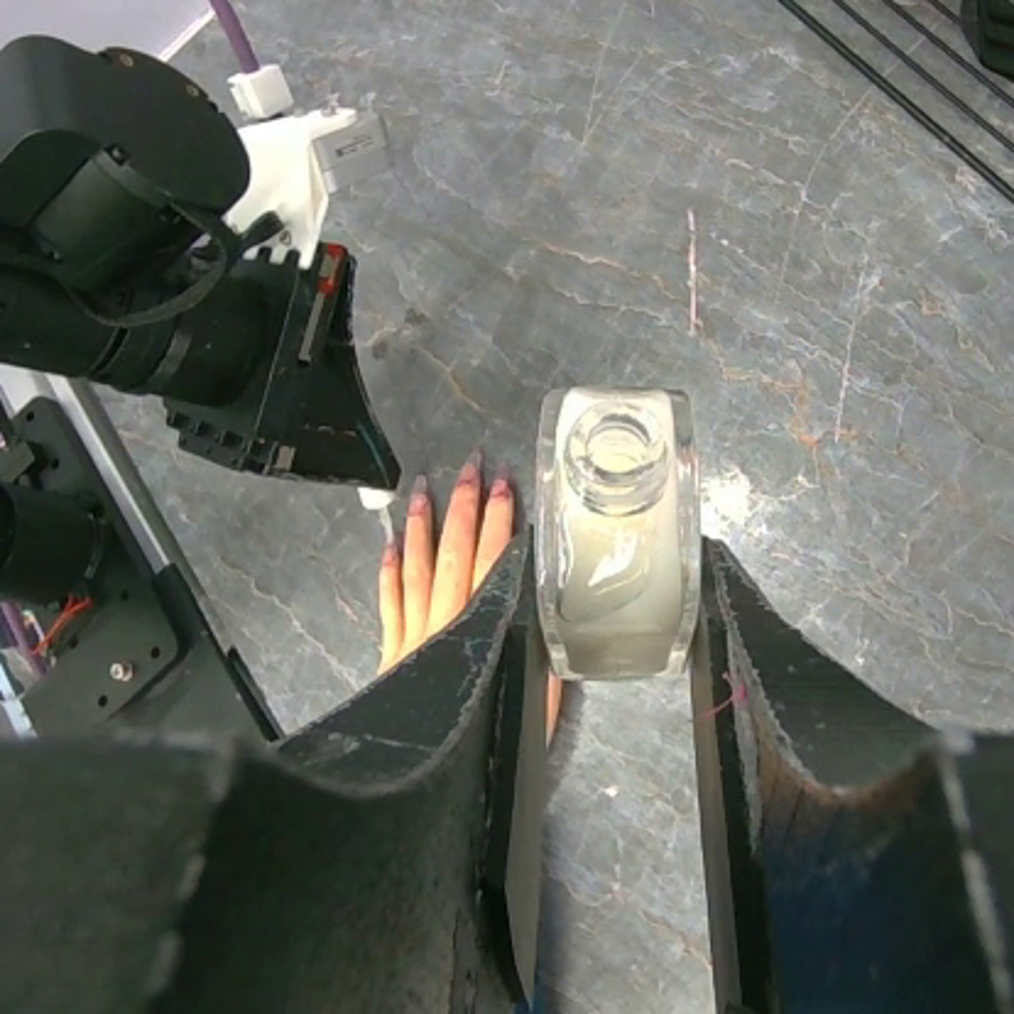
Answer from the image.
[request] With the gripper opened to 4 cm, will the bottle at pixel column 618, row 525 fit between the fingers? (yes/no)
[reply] Yes.
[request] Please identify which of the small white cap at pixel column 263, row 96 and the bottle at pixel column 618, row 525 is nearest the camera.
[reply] The bottle.
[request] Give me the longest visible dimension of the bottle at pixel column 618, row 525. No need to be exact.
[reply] Roughly 4 cm.
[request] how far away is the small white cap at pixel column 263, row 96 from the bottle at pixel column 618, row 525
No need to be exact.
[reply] Roughly 36 cm.
